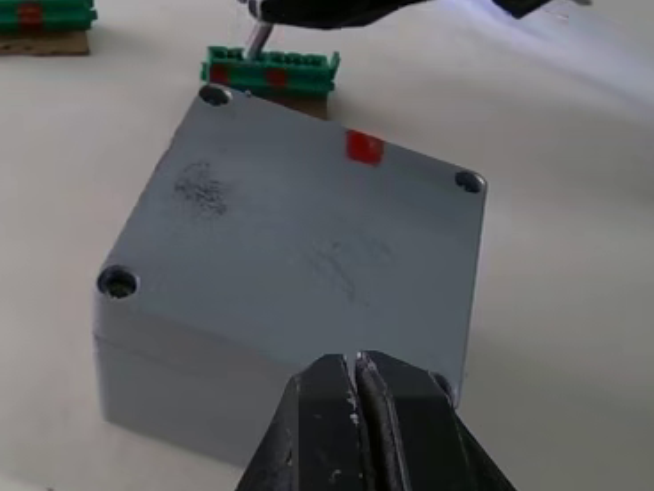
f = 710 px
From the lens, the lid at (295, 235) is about 15.5 centimetres away.
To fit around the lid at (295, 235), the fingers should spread 7.6 centimetres.
